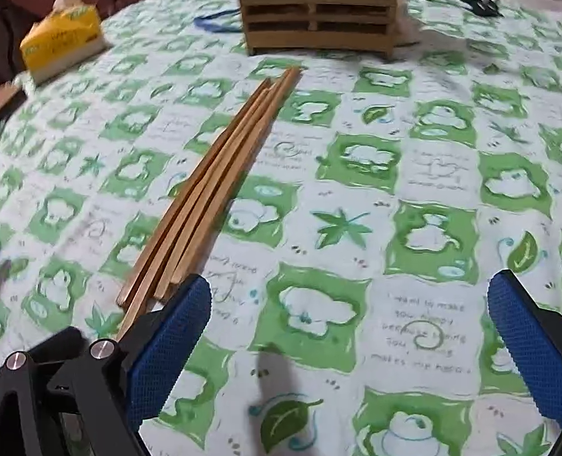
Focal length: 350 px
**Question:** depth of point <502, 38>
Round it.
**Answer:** Approx. 28 cm

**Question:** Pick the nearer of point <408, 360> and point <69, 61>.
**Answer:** Point <408, 360>

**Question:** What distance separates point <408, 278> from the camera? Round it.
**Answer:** Approx. 15 cm

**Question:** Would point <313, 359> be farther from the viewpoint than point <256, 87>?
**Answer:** No

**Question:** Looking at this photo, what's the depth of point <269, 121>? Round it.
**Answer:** Approx. 23 cm

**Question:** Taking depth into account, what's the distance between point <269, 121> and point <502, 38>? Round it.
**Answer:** Approx. 27 cm

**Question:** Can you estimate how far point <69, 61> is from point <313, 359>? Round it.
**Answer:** Approx. 46 cm

